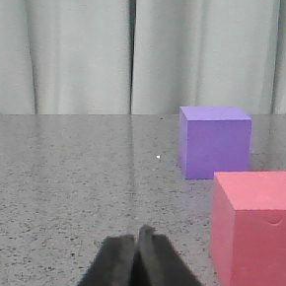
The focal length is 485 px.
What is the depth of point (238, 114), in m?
0.473
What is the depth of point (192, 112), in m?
0.482
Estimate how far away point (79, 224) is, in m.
0.383
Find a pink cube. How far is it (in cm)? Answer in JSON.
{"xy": [274, 235], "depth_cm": 27.4}
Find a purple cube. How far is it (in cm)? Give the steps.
Position in the image: (213, 141)
Opposite edges: (179, 143), (250, 143)
Span in the image = 250 - 179 = 71 px
True span ~ 7.0 cm
Depth = focal length * true span / span in the image = 485 * 7.0 / 71 = 47.8 cm
